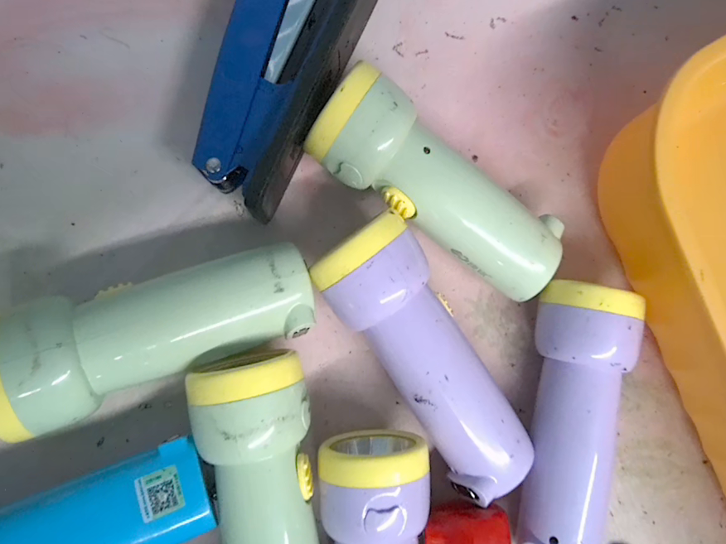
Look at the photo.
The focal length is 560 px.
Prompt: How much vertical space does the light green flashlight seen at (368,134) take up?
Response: 4.3 cm

